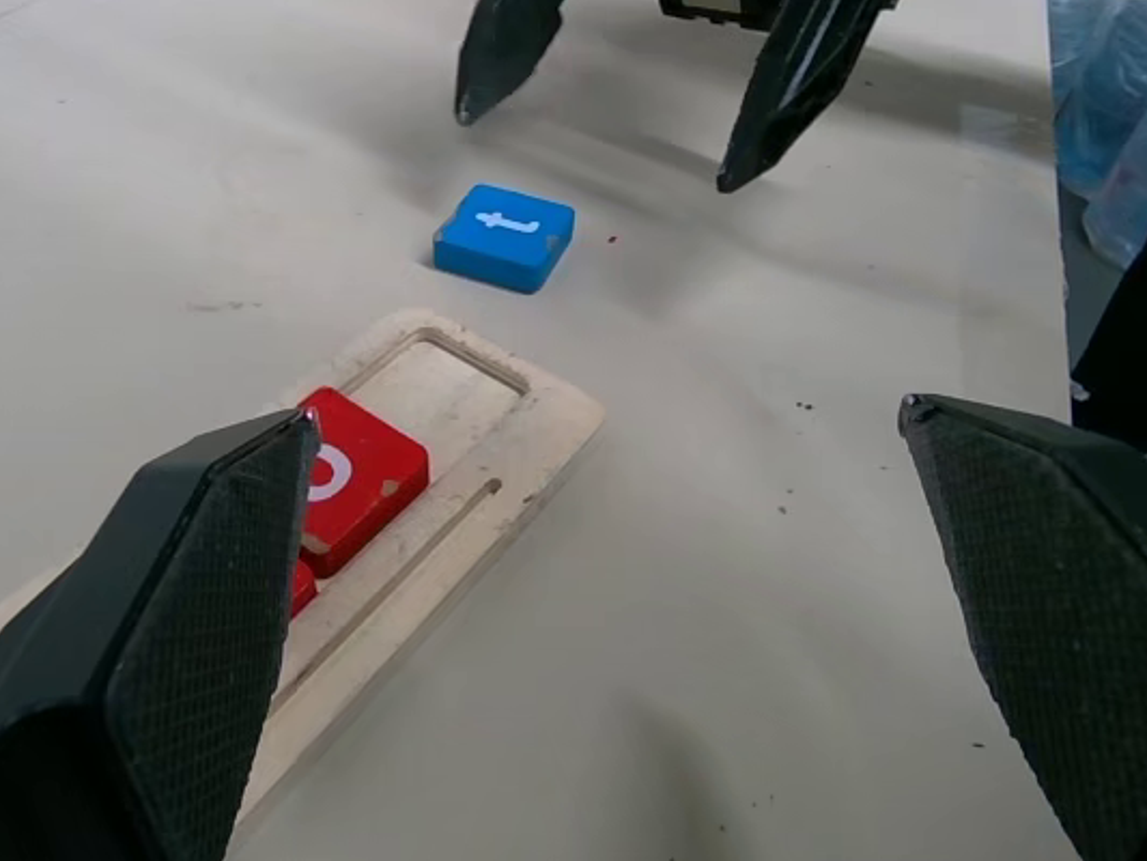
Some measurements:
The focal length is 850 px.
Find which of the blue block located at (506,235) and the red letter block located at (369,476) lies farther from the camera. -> The blue block.
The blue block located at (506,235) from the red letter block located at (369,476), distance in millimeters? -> 89 millimetres.
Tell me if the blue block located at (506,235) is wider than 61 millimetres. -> No.
